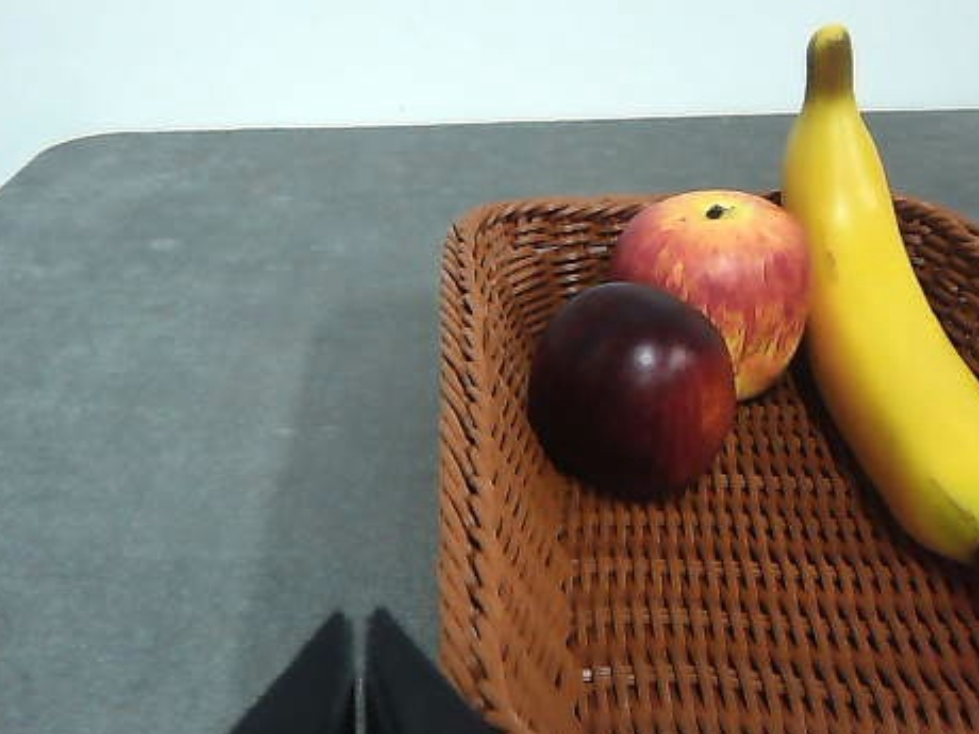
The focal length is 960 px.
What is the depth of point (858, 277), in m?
0.33
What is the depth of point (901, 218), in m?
0.37
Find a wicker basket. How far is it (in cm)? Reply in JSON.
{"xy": [684, 684], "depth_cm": 25.2}
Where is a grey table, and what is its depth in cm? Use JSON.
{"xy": [90, 452], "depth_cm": 36.6}
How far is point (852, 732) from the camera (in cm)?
23.8
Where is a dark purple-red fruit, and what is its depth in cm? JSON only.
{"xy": [633, 386], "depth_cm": 28.6}
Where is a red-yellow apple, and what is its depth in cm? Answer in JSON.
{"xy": [714, 275], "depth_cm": 31.9}
